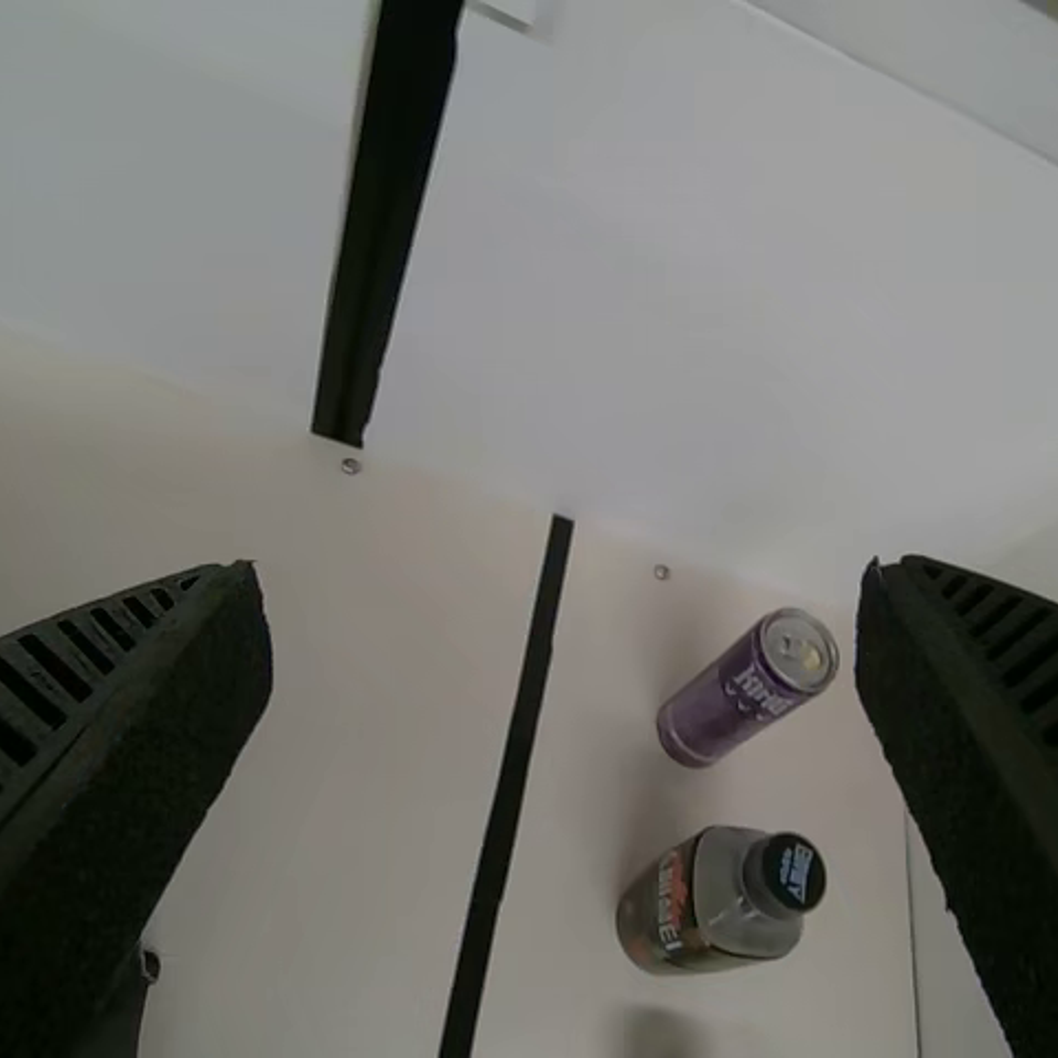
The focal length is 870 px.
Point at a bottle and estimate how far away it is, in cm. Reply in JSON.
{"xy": [693, 904], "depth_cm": 45.4}
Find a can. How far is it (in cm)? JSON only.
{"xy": [728, 697], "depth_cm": 54.6}
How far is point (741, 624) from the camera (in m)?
0.712
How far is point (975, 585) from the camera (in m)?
0.102
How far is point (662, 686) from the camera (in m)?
0.651
